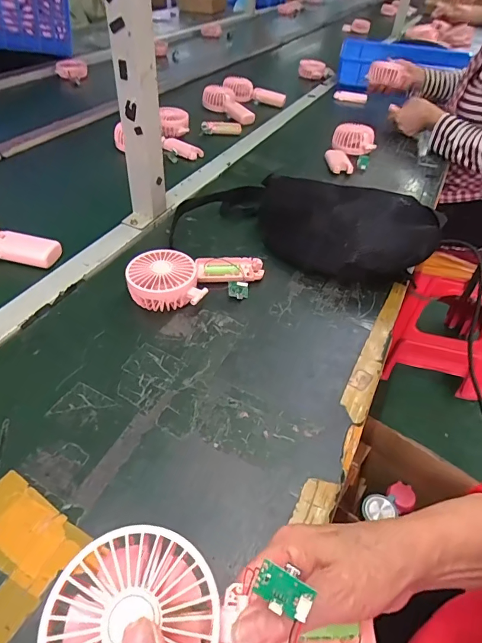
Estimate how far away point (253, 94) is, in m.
1.091
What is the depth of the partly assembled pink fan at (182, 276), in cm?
54.8
